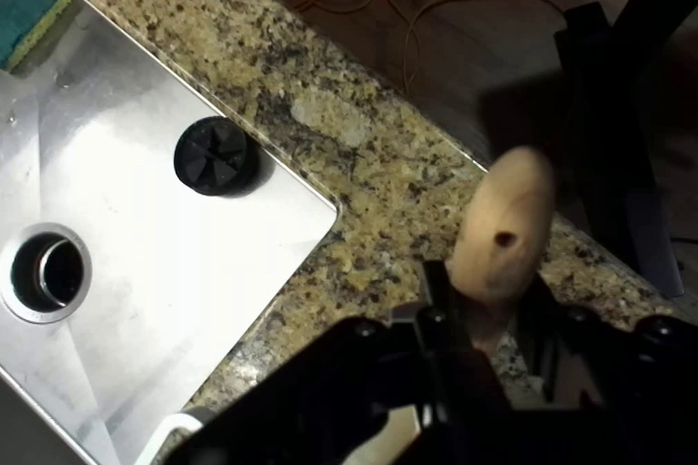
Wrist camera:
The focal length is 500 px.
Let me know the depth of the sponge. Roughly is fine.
56 centimeters
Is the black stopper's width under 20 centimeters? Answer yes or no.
yes
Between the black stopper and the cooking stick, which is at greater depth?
the black stopper
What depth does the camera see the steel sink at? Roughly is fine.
55 centimeters
